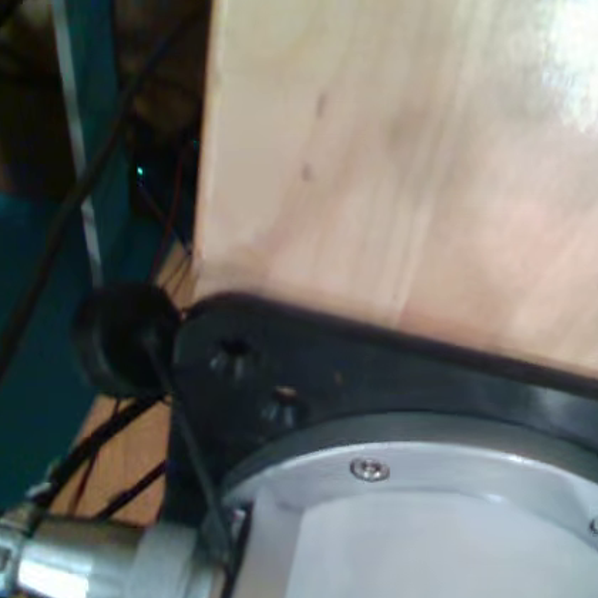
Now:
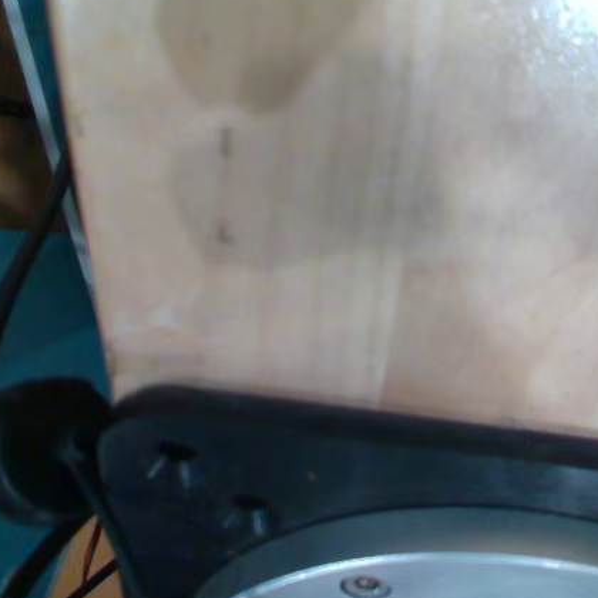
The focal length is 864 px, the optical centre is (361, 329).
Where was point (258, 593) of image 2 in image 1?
[284, 467]
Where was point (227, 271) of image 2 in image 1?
[301, 203]
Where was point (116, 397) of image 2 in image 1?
[194, 298]
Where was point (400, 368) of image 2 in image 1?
[419, 296]
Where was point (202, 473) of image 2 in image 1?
[253, 367]
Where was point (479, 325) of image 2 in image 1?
[483, 266]
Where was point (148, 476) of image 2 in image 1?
[210, 365]
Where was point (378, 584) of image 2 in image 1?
[379, 468]
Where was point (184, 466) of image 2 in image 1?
[239, 360]
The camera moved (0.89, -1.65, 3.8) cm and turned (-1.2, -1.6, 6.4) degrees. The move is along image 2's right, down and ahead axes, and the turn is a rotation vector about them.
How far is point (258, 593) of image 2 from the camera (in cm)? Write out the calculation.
In image 1: (284, 467)
Lens distortion: small
With the camera's turn undone = (284, 467) rotated by (1.2, 1.6, -6.4) degrees = (323, 455)
Disparity in y = 455 - 593 = -138 px
Pixels from centre = 455 - 329 = 126 px
Depth = (focal length · move down - pixels from centre · move ahead) / disparity = (864 · (-1.65) - 126 · 3.8) / (-138) = (-1425.6 - 478.8) / (-138) = -1904.4 / (-138) = 13.8 cm
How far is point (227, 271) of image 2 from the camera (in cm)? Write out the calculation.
In image 1: (301, 203)
Lens distortion: small
With the camera's turn undone = (301, 203) rotated by (1.2, 1.6, -6.4) degrees = (310, 191)
Disparity in x = 310 - 227 = 83 px
Pixels from centre = 310 - 361 = -51 px
Depth = (focal length · move right - pixels from centre · move ahead) / disparity = (864 · 0.89 - (-51) · 3.8) / 83 = (768.96 - (-193.8)) / 83 = 962.76 / 83 = 11.6 cm
